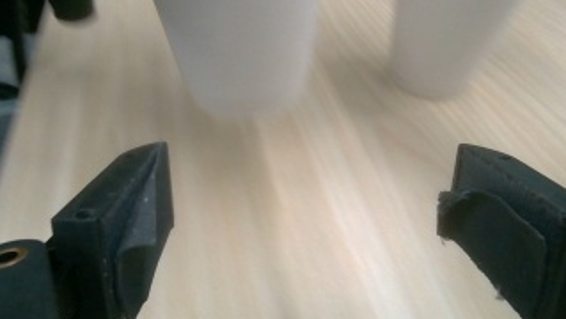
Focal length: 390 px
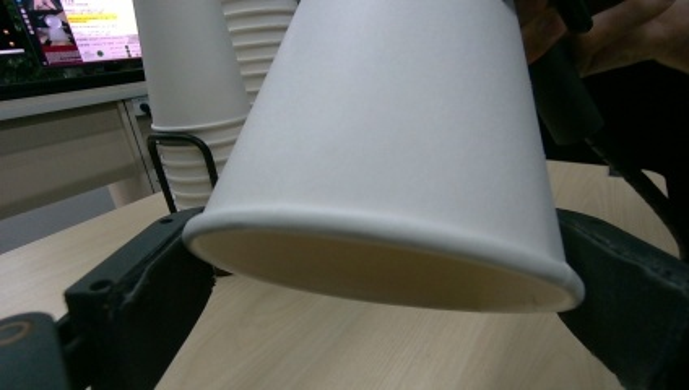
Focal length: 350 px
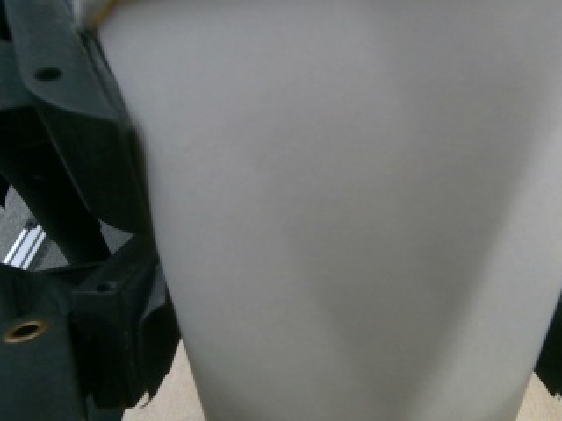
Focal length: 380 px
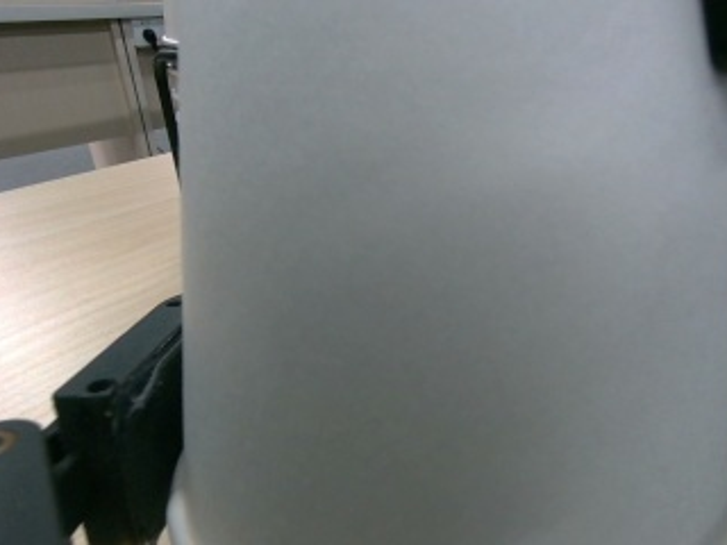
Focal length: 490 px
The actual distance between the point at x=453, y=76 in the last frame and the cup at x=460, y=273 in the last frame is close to 1.8 cm.
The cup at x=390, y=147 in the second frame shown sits 6.7 cm from the camera.
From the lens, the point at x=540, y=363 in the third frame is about 7.4 cm away.
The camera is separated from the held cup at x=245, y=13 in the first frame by 13.4 cm.
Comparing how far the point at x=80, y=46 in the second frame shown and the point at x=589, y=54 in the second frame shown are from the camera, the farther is the point at x=80, y=46 in the second frame shown.
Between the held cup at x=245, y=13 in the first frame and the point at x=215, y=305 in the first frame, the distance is 13.2 cm.
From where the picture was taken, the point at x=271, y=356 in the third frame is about 6.2 cm away.
